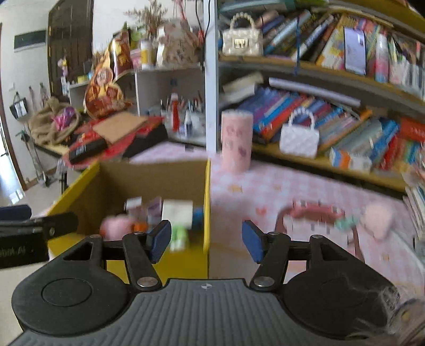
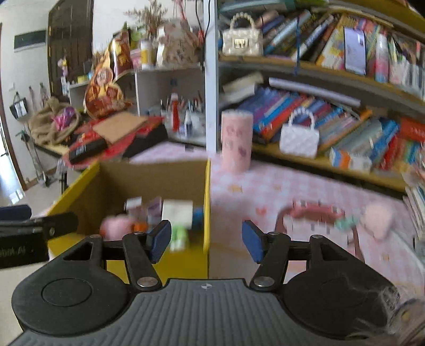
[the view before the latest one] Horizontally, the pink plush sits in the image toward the left.
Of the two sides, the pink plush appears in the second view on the left.
